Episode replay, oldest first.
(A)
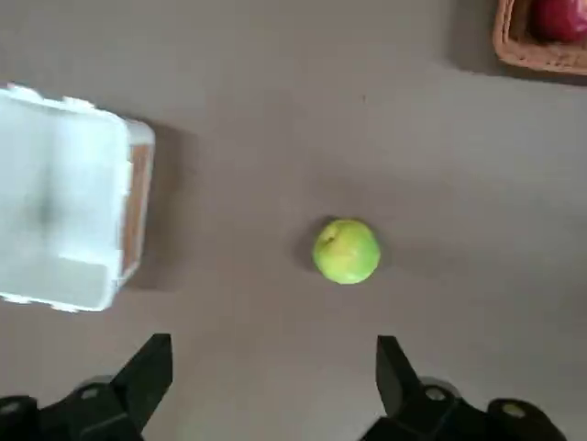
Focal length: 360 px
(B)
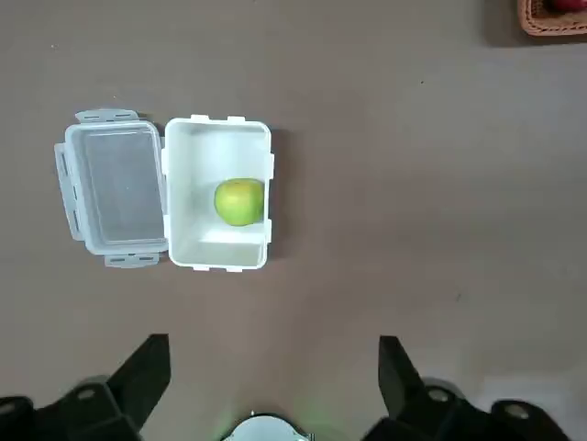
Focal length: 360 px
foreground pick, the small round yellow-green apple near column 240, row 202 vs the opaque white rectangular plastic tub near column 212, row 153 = The small round yellow-green apple
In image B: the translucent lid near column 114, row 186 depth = 619 millimeters
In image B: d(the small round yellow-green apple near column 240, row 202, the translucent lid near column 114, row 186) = 260 millimeters
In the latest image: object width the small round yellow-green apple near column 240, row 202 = 74 millimeters
